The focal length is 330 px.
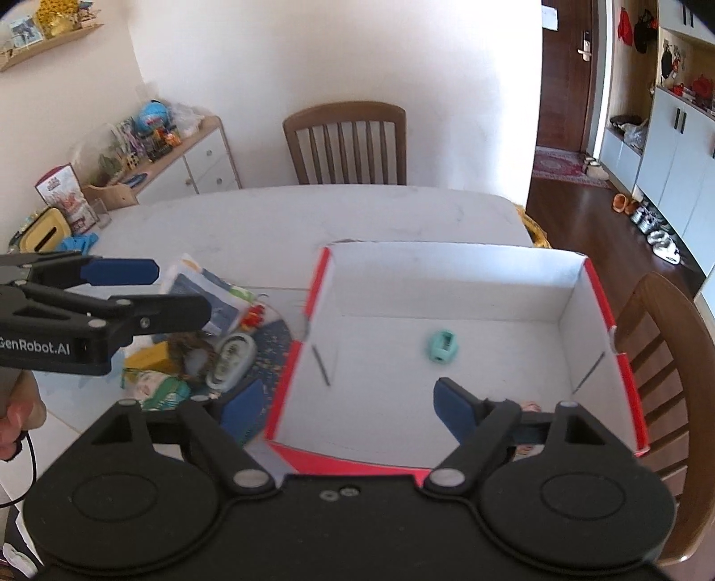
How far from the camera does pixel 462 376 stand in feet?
1.025

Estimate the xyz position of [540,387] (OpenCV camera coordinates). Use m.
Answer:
(0.178, 0.080, 0.289)

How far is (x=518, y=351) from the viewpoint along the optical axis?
319 mm

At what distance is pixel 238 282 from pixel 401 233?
250mm

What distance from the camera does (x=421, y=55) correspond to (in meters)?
0.800

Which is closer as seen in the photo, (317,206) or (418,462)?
(418,462)

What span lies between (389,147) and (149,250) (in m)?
0.840

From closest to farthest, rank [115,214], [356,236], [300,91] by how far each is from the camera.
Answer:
1. [356,236]
2. [115,214]
3. [300,91]

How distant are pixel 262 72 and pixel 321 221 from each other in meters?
0.821

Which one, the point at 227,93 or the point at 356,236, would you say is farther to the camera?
the point at 227,93

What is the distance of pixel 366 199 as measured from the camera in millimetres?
564

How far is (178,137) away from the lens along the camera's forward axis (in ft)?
3.039

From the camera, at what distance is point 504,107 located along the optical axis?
865 mm

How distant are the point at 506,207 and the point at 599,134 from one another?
7.477 feet

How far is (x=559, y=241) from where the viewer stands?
1447 mm

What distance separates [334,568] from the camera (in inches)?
1.41

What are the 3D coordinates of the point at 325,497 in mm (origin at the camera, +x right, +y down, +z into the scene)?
(-6, 34, 52)

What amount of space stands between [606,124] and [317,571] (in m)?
2.819

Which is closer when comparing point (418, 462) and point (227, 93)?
point (418, 462)

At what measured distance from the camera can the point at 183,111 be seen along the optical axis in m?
0.935

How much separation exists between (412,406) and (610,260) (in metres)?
1.608

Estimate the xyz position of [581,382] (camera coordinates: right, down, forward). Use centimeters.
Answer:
(22.0, 7.7, 27.4)

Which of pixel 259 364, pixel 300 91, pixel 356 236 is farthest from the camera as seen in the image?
pixel 300 91
